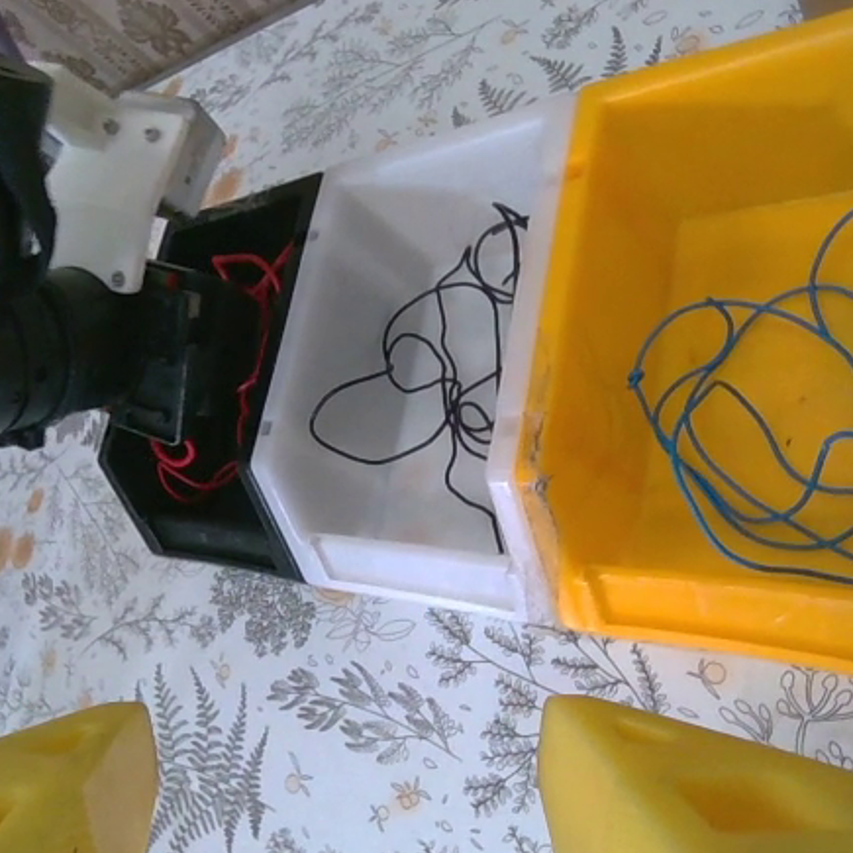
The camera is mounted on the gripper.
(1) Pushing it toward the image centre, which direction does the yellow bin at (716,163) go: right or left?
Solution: Left
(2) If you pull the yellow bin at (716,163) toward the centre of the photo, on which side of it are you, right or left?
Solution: Left
